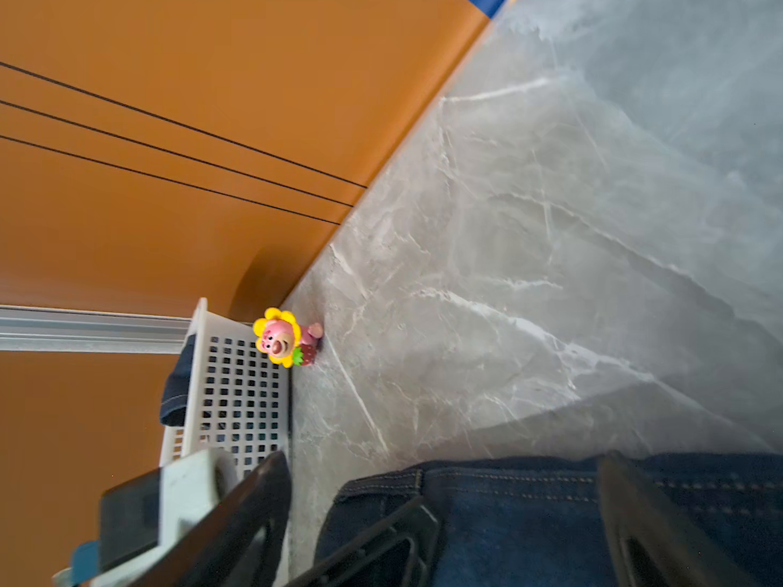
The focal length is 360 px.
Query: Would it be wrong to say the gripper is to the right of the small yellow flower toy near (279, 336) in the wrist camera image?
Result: no
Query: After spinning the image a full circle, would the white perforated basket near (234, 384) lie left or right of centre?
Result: left
